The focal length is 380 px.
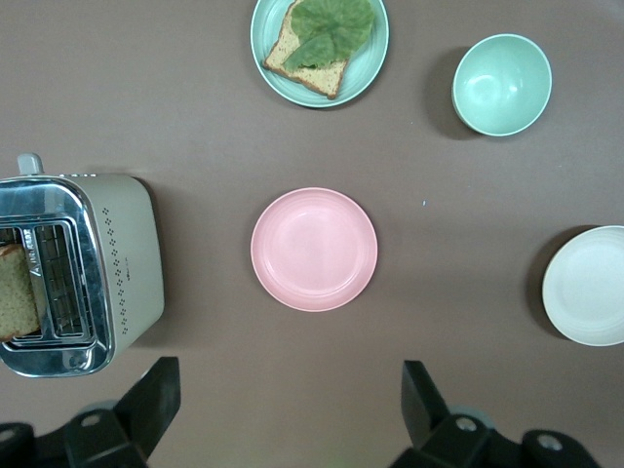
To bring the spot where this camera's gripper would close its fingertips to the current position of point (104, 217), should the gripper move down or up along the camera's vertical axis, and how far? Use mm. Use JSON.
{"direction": "up", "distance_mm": 87}

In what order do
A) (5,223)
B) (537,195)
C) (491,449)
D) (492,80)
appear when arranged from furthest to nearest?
1. (537,195)
2. (492,80)
3. (5,223)
4. (491,449)

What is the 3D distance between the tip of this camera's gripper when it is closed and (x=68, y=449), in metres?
0.087

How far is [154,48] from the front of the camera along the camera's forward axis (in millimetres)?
568

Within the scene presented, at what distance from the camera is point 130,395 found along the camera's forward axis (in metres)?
0.119

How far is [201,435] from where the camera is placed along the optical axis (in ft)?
2.218

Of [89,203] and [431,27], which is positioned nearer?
[89,203]

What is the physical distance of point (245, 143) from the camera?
1.935 feet

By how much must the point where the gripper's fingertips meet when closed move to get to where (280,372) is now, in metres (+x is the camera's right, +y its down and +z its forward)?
(-0.050, 0.171, 0.489)

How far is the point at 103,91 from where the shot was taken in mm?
580

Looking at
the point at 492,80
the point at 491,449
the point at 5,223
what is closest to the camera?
the point at 491,449

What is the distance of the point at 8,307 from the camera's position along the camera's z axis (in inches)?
17.18

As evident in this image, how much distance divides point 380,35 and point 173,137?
348mm

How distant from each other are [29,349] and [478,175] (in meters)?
0.668

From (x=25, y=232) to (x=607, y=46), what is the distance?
82.7 centimetres

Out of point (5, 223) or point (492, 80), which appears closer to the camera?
point (5, 223)

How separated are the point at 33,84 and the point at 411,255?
0.651 meters

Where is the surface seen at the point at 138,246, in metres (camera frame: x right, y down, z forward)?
(-0.251, 0.011, 0.537)

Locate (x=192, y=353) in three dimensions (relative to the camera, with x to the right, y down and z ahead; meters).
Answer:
(-0.212, 0.199, 0.650)

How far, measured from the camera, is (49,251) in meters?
0.456

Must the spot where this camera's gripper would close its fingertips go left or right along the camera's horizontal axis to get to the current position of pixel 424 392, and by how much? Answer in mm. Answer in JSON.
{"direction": "right", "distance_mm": 46}

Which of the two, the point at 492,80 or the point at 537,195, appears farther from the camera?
the point at 537,195

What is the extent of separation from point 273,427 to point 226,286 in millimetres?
271

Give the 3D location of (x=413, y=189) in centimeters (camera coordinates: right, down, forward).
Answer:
(15.6, -7.7, 59.5)

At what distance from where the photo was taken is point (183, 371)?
656 millimetres

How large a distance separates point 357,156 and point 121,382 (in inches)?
22.19

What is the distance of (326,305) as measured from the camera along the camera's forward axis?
617mm
